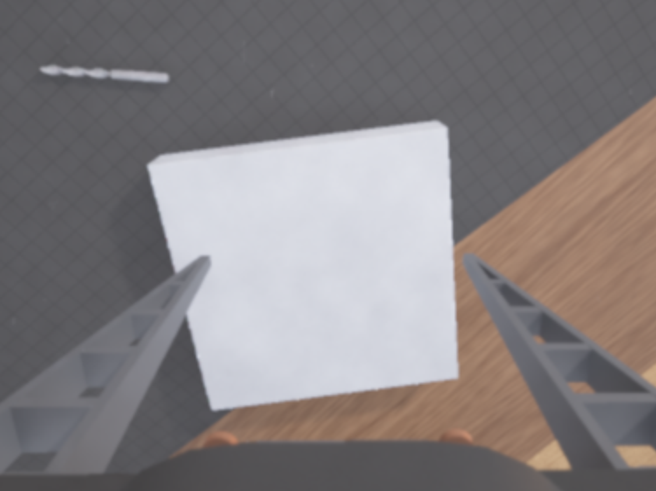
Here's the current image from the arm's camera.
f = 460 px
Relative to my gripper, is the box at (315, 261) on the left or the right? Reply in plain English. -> The side of the gripper that the box at (315, 261) is on is the left.
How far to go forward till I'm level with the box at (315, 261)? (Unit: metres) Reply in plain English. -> Moving straight along its axis, the tool tip reaches the level of the box at (315, 261) after 0.070 metres.
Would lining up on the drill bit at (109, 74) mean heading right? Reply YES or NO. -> NO
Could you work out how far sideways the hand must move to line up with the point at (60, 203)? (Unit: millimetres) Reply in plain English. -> The left/right displacement of the point at (60, 203) relative to the tool tip is 153 millimetres left.
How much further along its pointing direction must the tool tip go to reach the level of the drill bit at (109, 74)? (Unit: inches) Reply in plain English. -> The approach-axis offset between the TCP and the drill bit at (109, 74) is 3.2 inches.
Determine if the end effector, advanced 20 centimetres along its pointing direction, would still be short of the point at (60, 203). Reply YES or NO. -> NO
